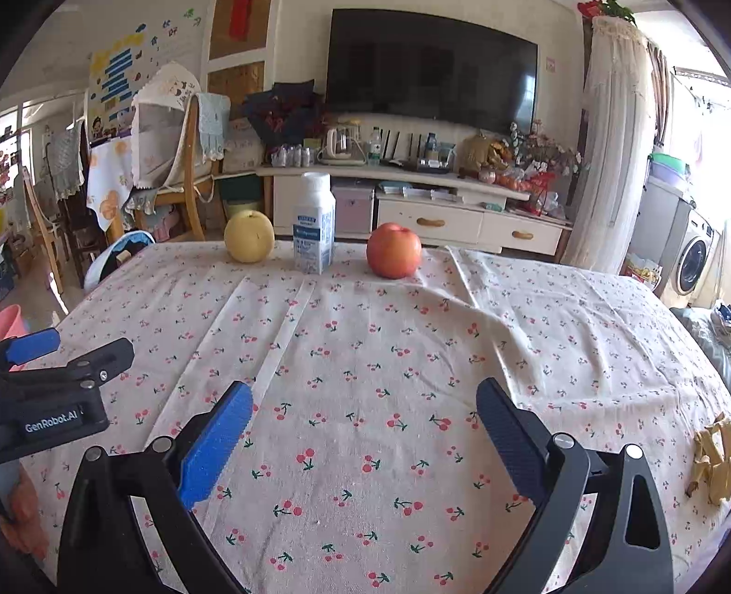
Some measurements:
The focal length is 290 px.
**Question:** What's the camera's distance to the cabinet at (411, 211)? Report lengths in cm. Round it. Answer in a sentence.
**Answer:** Measured from the camera, the cabinet at (411, 211) is 139 cm away.

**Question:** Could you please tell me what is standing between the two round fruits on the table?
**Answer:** A bottle with a white cap

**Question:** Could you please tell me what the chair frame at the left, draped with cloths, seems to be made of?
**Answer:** Wood

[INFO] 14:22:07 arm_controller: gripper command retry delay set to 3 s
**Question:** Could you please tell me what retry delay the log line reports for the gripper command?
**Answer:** 3 s

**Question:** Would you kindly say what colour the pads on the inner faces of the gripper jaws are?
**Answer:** The pads on the gripper jaws are blue.

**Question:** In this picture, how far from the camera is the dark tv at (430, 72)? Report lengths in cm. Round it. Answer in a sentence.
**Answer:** The camera sees the dark tv at (430, 72) at a depth of 119 cm.

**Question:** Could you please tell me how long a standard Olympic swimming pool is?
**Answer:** A standard Olympic swimming pool is 50 metres long.

